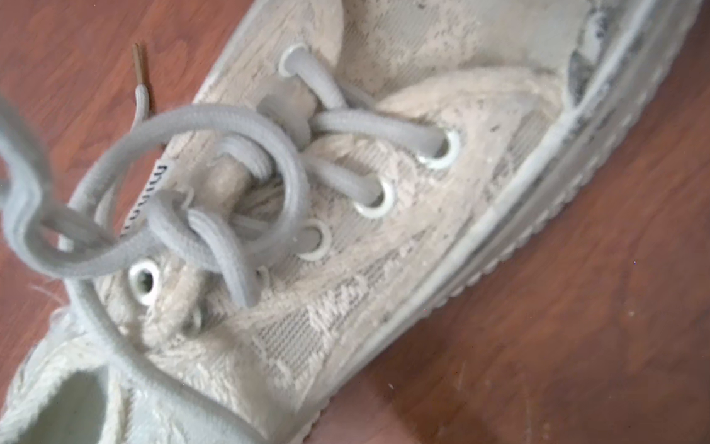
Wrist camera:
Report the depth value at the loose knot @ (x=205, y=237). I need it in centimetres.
The loose knot @ (x=205, y=237) lies at roughly 7.6 cm from the camera.
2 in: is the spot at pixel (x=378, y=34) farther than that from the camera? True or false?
True
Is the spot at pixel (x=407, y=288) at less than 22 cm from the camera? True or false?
True
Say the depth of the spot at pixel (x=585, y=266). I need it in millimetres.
From the lens, the spot at pixel (x=585, y=266) is about 128 mm away.
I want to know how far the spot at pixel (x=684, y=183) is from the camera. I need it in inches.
The spot at pixel (x=684, y=183) has a depth from the camera of 5.0 in.
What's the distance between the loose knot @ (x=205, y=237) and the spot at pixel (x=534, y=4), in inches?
The 3D distance between the loose knot @ (x=205, y=237) and the spot at pixel (x=534, y=4) comes to 3.2 in.
